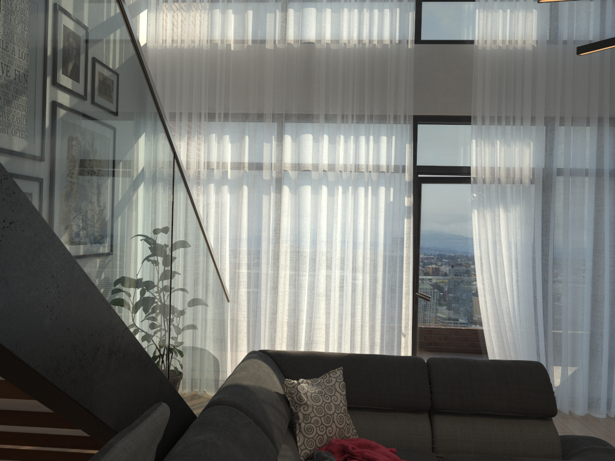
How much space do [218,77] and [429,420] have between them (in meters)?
3.20

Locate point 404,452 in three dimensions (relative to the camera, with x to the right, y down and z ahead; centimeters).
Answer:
(47, 108, 258)

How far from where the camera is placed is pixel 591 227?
4.35 m

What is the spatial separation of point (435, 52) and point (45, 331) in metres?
4.23

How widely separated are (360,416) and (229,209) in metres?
2.28

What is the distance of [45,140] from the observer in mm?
1182

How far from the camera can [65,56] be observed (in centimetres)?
125

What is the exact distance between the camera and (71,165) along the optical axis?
130 cm

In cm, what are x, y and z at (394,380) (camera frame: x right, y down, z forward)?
(47, 81, 287)

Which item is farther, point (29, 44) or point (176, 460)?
point (176, 460)

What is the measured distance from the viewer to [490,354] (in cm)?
416

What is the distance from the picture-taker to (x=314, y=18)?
4.66 m

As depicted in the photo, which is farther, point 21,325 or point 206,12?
point 206,12

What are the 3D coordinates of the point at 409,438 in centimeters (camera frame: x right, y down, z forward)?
(52, 107, 274)

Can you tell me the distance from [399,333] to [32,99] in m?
3.89

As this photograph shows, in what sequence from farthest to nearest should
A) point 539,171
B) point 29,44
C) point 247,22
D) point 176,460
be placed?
point 247,22 > point 539,171 > point 176,460 > point 29,44

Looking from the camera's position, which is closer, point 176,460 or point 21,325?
point 21,325

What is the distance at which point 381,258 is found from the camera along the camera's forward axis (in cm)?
462

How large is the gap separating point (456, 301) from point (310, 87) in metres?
2.32

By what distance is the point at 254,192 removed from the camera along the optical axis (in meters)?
4.63

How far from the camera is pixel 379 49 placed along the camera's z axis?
14.7 feet

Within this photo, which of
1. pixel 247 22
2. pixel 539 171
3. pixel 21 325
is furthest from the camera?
pixel 247 22

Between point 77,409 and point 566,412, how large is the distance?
13.7ft
